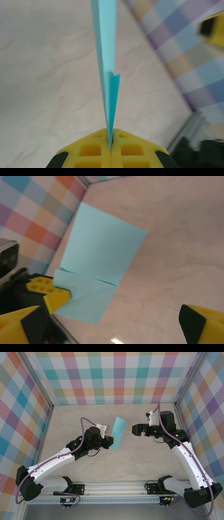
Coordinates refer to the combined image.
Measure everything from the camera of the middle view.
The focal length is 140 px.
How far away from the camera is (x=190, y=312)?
81mm

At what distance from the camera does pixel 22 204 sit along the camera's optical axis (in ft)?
2.130

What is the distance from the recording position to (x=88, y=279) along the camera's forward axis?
21.3 centimetres

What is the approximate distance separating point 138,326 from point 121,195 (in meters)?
0.531

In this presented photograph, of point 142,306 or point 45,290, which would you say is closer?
point 45,290

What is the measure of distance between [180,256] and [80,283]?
0.290m

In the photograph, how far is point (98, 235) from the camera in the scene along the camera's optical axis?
0.185m

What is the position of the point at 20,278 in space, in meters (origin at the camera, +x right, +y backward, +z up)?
(-0.144, -0.219, -0.028)

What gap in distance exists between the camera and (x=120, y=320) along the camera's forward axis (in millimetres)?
406

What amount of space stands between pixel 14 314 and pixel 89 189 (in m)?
0.853

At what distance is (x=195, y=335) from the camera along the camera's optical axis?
78 millimetres

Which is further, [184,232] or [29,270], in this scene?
[29,270]

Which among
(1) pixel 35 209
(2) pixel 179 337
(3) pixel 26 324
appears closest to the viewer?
(3) pixel 26 324

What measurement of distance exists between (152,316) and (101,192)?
2.099 ft

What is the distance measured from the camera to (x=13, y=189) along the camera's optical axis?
2.010 ft

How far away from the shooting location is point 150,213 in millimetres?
481

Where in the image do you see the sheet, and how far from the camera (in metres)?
(101,251), 0.194 metres

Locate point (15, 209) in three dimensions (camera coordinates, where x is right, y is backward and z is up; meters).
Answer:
(-0.440, -0.635, 0.237)
